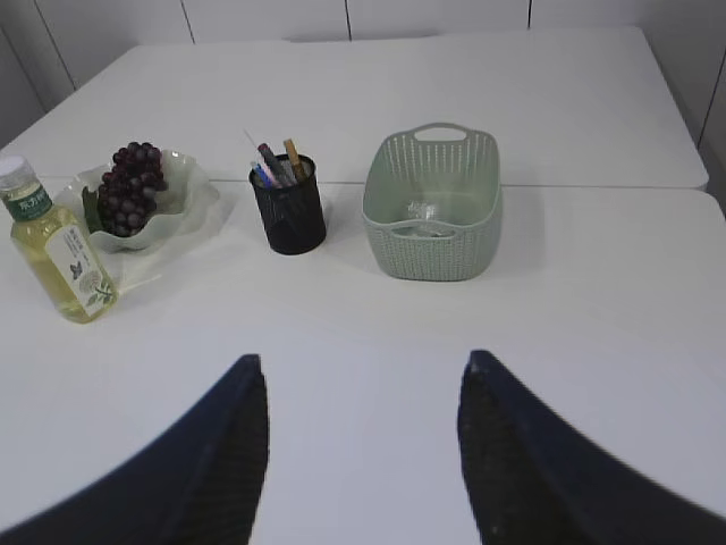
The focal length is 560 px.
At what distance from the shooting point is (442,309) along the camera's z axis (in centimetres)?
60.8

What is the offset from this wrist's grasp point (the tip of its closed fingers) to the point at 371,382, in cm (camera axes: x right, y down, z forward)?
(0.7, 10.4, 42.6)

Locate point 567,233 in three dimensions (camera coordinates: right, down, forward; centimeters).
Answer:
(24.5, -2.1, 67.7)

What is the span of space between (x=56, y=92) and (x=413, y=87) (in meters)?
1.015

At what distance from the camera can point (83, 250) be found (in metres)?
0.634

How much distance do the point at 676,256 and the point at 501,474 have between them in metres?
0.626

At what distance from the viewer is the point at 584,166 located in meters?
0.775

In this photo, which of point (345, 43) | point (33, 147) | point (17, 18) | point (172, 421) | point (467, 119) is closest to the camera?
point (172, 421)

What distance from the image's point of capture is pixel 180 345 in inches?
24.20

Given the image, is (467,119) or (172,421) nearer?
(172,421)

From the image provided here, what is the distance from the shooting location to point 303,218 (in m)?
0.691

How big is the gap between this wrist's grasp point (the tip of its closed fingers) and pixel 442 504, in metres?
0.380

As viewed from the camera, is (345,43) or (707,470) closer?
(707,470)

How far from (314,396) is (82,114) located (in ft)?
2.814

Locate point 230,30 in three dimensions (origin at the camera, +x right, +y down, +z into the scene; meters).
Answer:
(-0.309, -0.506, 1.287)

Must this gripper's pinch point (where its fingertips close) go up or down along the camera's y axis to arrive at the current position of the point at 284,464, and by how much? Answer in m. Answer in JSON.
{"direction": "down", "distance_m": 0.164}

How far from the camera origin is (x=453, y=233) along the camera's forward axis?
0.603 metres

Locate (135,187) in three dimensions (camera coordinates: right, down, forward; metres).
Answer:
(-0.314, -0.085, 0.764)

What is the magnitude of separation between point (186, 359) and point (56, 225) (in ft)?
0.655

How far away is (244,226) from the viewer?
0.766m

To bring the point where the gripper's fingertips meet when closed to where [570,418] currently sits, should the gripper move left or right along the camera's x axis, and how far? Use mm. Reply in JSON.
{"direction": "right", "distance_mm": 181}

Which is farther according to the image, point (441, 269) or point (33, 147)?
point (33, 147)

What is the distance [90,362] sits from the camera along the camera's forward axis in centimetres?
61.2

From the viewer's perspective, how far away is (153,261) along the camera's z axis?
2.405 ft

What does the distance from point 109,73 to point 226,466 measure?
4.432 ft

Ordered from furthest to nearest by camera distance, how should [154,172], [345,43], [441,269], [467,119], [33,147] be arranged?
[345,43], [33,147], [467,119], [154,172], [441,269]

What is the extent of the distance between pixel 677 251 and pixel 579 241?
0.104 metres
